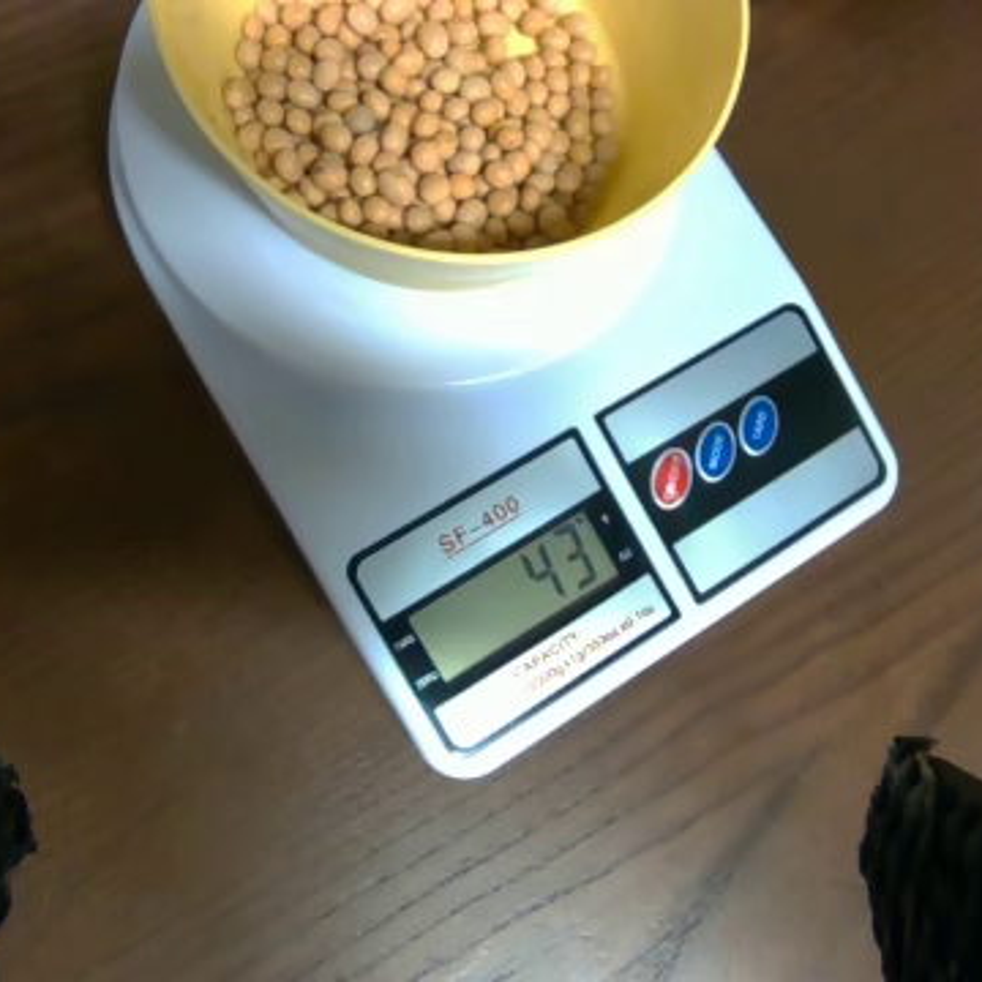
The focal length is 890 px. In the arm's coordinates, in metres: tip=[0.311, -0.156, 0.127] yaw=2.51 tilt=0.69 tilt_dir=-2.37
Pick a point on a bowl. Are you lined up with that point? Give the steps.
Bowl: at (696, 132)
Where the gripper would land if lowered vertically: (374, 738)
Gap right in the picture ≈ 0.056 m
Gap up in the picture ≈ 0.123 m
Picture right, in the arm's axes = (cos(yaw), sin(yaw)) = (cos(2.51), sin(2.51)) = (-0.807, 0.590)
Picture up, in the arm's axes = (-sin(yaw), cos(yaw)) = (-0.590, -0.807)
Move = gap right × picture right + gap up × picture up = 0.056 × (-0.807, 0.590) + 0.123 × (-0.590, -0.807) = (-0.118, -0.066) m
Target = tip + move = (0.311, -0.156) + (-0.118, -0.066) = (0.193, -0.222) m
Distance to move = √((-0.118)² + (-0.066)²) = 0.135 m
Lined up (within 0.02 m)? 0.135 ≥ 0.02, so no
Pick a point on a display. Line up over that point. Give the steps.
Display: at (514, 585)
Where the gripper would land if lowered vertically: (374, 738)
Gap right in the picture ≈ 0.032 m
Gap up in the picture ≈ 0.038 m
Picture right, in the arm's axes = (cos(yaw), sin(yaw)) = (cos(2.51), sin(2.51)) = (-0.807, 0.590)
Picture up, in the arm's axes = (-sin(yaw), cos(yaw)) = (-0.590, -0.807)
Move = gap right × picture right + gap up × picture up = 0.032 × (-0.807, 0.590) + 0.038 × (-0.590, -0.807) = (-0.048, -0.012) m
Target = tip + move = (0.311, -0.156) + (-0.048, -0.012) = (0.263, -0.168) m
Distance to move = √((-0.048)² + (-0.012)²) = 0.049 m
Lined up already (within 0.02 m)? 0.049 ≥ 0.02, so no
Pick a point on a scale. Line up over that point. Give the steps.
Scale: at (268, 358)
Where the gripper would land if lowered vertically: (374, 738)
Gap right in the picture ≈ -0.030 m
Gap up in the picture ≈ 0.091 m
Picture right, in the arm's axes = (cos(yaw), sin(yaw)) = (cos(2.51), sin(2.51)) = (-0.807, 0.590)
Picture up, in the arm's axes = (-sin(yaw), cos(yaw)) = (-0.590, -0.807)
Move = gap right × picture right + gap up × picture up = -0.030 × (-0.807, 0.590) + 0.091 × (-0.590, -0.807) = (-0.029, -0.091) m
Target = tip + move = (0.311, -0.156) + (-0.029, -0.091) = (0.282, -0.247) m
Distance to move = √((-0.029)² + (-0.091)²) = 0.096 m
Lined up already (within 0.02 m)? 0.096 ≥ 0.02, so no
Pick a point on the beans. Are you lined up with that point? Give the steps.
Beans: at (432, 113)
Where the gripper would land if lowered vertically: (374, 738)
Gap right in the picture ≈ 0.005 m
Gap up in the picture ≈ 0.140 m
Picture right, in the arm's axes = (cos(yaw), sin(yaw)) = (cos(2.51), sin(2.51)) = (-0.807, 0.590)
Picture up, in the arm's axes = (-sin(yaw), cos(yaw)) = (-0.590, -0.807)
Move = gap right × picture right + gap up × picture up = 0.005 × (-0.807, 0.590) + 0.140 × (-0.590, -0.807) = (-0.087, -0.110) m
Target = tip + move = (0.311, -0.156) + (-0.087, -0.110) = (0.224, -0.266) m
Distance to move = √((-0.087)² + (-0.110)²) = 0.140 m
Lined up (within 0.02 m)? 0.140 ≥ 0.02, so no
